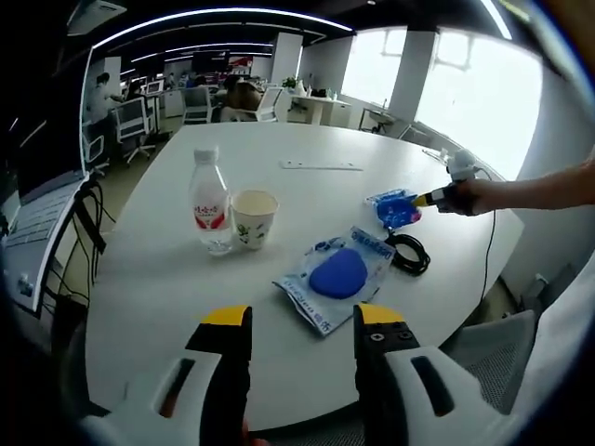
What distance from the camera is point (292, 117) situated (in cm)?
416.8

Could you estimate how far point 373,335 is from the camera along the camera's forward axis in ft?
0.255

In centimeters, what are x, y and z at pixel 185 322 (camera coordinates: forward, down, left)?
(20.3, 13.6, 15.8)

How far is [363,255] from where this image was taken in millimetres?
339

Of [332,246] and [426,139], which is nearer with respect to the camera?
[332,246]

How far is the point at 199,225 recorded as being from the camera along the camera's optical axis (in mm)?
253

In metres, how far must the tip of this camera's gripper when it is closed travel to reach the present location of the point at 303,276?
0.168

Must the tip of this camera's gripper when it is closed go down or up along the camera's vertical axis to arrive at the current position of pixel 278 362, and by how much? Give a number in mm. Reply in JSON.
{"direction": "down", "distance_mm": 122}

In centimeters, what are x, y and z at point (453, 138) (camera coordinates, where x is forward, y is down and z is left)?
(194.2, -113.8, -206.0)

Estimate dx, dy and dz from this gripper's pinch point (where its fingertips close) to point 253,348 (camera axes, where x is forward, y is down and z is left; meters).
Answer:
(0.077, 0.107, 0.059)

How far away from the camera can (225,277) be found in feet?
0.896

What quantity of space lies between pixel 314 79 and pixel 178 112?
4.067 meters

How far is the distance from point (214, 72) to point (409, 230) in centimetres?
348.1

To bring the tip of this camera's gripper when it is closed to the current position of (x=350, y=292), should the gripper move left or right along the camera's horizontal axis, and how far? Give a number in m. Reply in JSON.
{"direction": "right", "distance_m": 0.074}

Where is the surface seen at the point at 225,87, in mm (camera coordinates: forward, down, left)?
(2274, -2001, 1165)

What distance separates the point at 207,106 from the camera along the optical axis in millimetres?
2087

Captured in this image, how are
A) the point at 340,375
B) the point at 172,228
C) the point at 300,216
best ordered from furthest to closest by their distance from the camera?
the point at 300,216 > the point at 172,228 > the point at 340,375

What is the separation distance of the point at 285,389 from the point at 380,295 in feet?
0.682

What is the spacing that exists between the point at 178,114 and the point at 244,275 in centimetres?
546.4

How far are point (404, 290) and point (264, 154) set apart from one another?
0.572 meters

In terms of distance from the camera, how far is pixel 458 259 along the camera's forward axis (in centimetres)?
38.6

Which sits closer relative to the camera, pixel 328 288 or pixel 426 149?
pixel 328 288

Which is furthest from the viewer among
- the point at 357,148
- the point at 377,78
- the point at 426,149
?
the point at 377,78

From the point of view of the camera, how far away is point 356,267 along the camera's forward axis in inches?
12.40

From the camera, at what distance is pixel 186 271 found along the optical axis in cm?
26.3

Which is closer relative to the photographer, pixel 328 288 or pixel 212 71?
pixel 328 288

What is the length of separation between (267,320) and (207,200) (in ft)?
0.573
